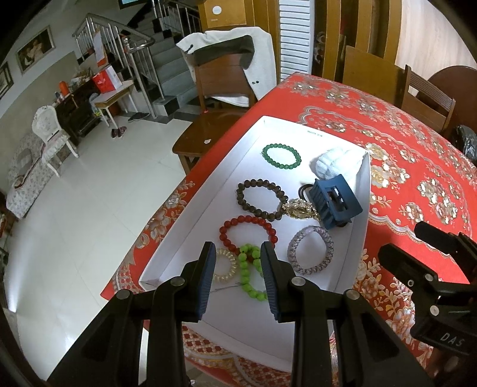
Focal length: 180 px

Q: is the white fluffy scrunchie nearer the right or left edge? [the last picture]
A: right
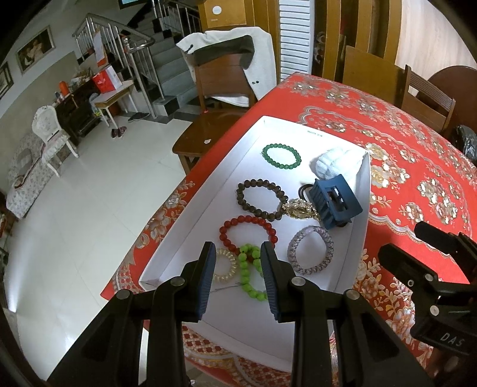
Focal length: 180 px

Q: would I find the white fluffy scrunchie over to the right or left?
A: right
